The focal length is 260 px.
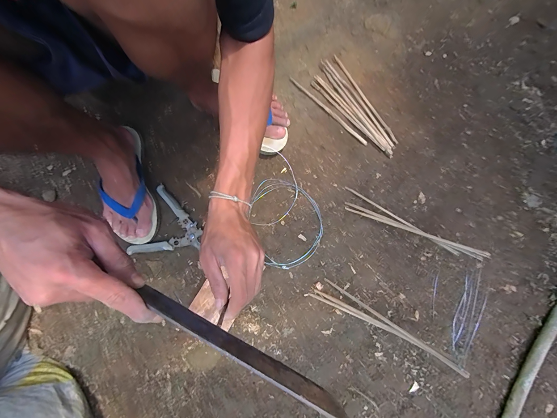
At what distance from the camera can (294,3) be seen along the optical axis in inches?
26.34

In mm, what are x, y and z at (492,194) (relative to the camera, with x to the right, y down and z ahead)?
(464, -31, 558)

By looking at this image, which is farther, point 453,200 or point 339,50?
point 339,50

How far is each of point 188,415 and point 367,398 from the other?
346mm

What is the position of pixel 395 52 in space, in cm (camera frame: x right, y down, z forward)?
(28.2, -37.7, 62.0)

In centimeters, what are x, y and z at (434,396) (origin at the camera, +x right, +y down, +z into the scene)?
(30.0, 36.0, 49.5)

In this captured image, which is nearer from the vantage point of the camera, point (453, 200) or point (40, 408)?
point (40, 408)

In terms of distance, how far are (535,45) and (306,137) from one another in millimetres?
578

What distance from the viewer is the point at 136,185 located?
0.526 meters

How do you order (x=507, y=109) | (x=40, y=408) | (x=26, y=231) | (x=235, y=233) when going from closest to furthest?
1. (x=26, y=231)
2. (x=235, y=233)
3. (x=40, y=408)
4. (x=507, y=109)

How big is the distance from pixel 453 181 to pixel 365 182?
19.4cm

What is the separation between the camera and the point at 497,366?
50.5 centimetres

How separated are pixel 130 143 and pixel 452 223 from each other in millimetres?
704

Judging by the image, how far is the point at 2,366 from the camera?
47.7cm

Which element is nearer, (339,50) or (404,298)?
(404,298)

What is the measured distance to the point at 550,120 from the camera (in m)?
0.583

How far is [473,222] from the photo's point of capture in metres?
0.553

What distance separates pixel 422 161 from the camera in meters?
0.584

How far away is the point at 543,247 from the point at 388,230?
32.3 centimetres

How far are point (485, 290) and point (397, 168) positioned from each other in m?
0.308

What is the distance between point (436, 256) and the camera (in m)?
0.541

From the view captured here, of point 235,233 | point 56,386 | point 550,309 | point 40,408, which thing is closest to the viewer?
point 235,233

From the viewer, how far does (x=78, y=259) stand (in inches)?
8.30
